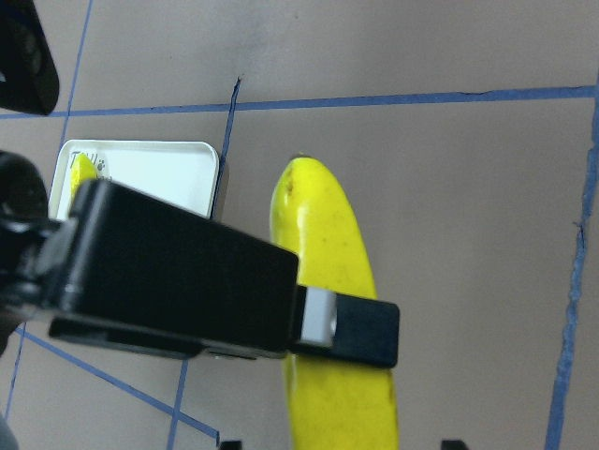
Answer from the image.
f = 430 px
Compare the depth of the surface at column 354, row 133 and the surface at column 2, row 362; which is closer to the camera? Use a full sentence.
Comparing the surface at column 354, row 133 with the surface at column 2, row 362, the nearer to the camera is the surface at column 354, row 133.
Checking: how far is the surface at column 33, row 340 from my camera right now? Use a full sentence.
In this image, the depth of the surface at column 33, row 340 is roughly 740 millimetres.
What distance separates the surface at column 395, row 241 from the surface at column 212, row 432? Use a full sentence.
Between the surface at column 395, row 241 and the surface at column 212, row 432, the distance is 312 millimetres.
